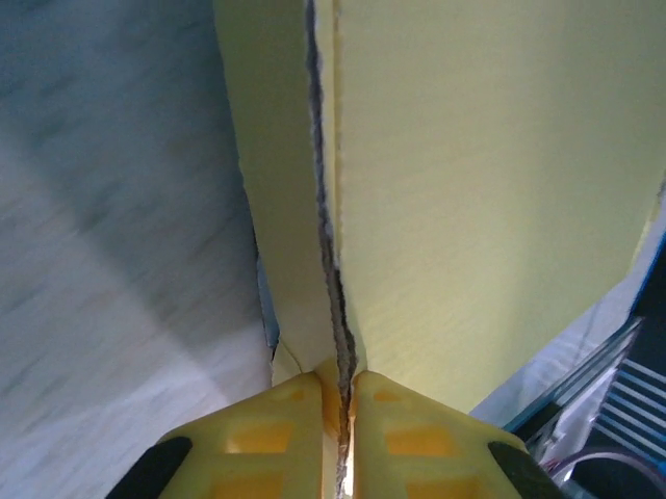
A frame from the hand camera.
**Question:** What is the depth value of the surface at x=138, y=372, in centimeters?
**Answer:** 9.2

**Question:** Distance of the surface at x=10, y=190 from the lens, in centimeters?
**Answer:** 6.5

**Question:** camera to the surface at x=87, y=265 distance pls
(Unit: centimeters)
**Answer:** 7.7

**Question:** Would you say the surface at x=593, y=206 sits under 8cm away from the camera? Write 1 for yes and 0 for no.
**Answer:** 0

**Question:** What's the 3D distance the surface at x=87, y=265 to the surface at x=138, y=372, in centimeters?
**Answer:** 2.9

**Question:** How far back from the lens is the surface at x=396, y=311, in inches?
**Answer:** 3.7

